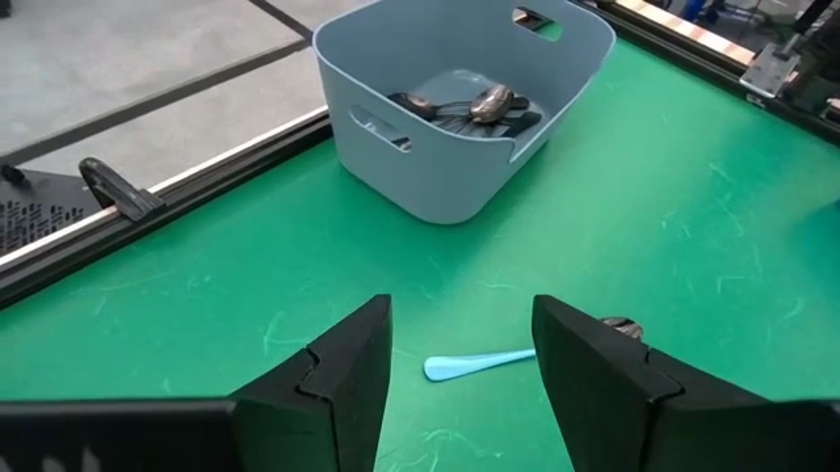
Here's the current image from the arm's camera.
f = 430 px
lateral offset of the teal handle located at (479,363) from the gripper fingers?
29 millimeters right
remaining gripper advance to the teal handle located at (479,363)?
approx. 161 millimeters
